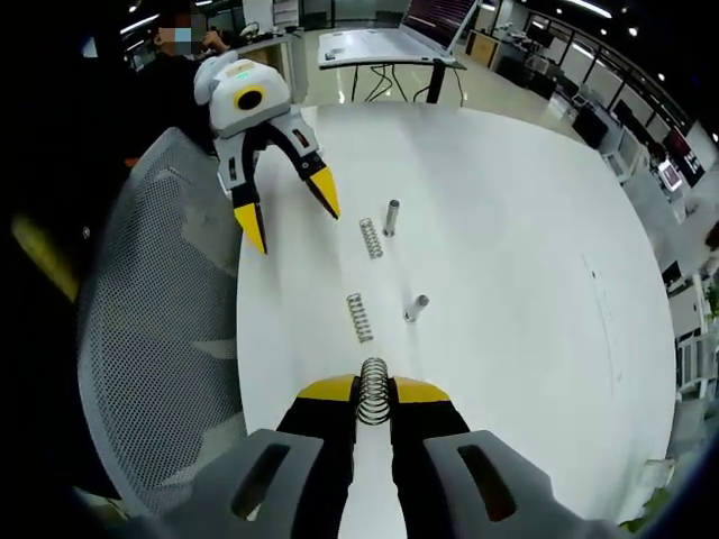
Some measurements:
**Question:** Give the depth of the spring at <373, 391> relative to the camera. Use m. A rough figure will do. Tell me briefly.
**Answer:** In this image, the depth of the spring at <373, 391> is roughly 0.11 m.

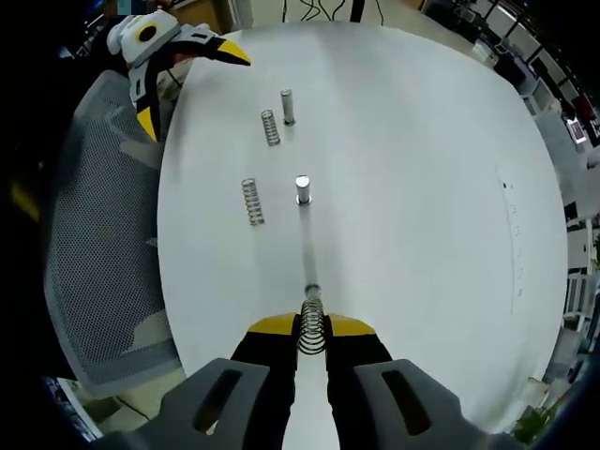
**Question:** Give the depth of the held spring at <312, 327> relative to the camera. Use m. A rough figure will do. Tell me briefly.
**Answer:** In this image, the depth of the held spring at <312, 327> is roughly 0.11 m.

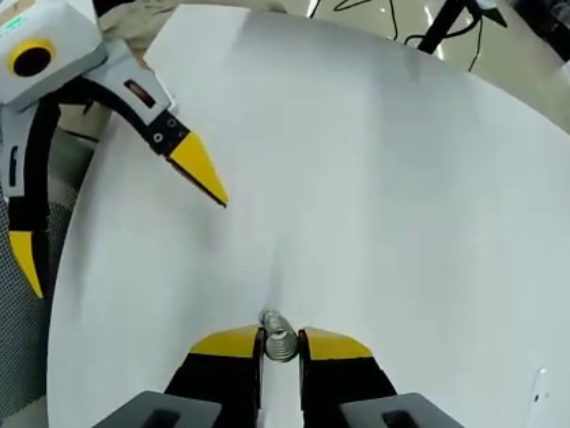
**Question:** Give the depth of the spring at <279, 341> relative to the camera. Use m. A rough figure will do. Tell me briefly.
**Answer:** In this image, the depth of the spring at <279, 341> is roughly 0.12 m.

